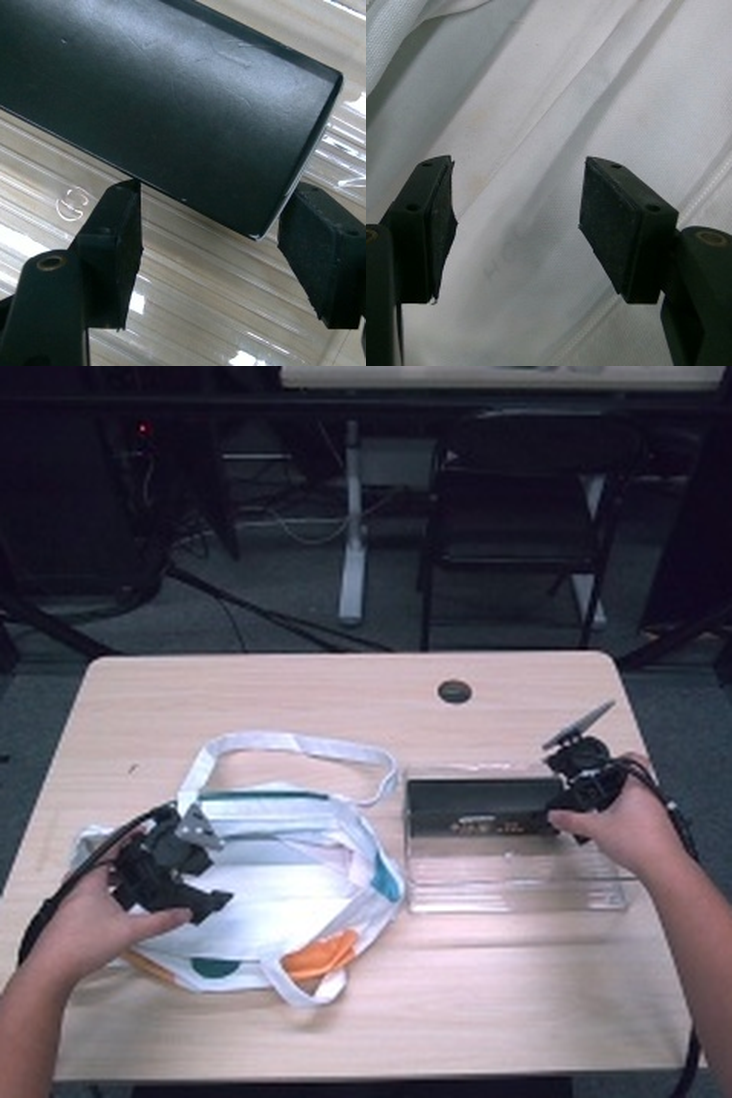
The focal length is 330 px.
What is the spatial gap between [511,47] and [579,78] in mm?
39

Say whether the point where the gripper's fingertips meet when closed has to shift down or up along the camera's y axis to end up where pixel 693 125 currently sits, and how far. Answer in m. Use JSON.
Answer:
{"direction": "up", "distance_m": 0.024}

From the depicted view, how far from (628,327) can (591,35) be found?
134mm

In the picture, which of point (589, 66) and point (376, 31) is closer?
point (376, 31)

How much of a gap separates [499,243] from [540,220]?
25 millimetres

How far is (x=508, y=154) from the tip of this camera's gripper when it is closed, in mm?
51

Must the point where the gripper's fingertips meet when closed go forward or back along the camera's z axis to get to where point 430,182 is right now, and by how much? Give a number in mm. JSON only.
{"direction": "back", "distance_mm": 23}

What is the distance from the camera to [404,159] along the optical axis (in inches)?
6.18

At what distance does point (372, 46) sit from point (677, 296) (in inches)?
4.91

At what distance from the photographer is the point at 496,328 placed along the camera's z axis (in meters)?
0.13

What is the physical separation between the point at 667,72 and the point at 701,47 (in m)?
0.02

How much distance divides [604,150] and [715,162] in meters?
0.04

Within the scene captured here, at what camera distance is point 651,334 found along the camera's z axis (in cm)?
12.4

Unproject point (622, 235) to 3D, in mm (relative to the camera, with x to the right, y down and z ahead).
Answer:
(18, 13, 87)

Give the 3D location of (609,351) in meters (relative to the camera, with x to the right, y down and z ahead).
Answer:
(0.021, 0.061, 0.124)

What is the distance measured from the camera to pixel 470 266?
0.15 meters

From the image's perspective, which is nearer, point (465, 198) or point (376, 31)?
point (376, 31)

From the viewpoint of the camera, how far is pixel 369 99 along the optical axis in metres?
0.16

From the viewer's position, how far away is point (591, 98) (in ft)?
0.51

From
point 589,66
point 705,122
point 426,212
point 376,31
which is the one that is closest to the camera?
point 426,212

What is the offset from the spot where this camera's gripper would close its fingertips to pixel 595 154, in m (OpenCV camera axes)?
(0.026, -0.013, 0.023)

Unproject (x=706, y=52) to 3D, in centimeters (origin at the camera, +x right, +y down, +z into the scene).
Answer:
(6.1, -5.1, 14.1)

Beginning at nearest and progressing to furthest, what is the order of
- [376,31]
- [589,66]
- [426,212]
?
[426,212] → [376,31] → [589,66]

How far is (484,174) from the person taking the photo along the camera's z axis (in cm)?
15.7

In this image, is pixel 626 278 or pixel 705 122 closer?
pixel 626 278

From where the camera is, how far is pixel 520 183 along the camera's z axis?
15.3 cm

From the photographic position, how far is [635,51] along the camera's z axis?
0.498 ft
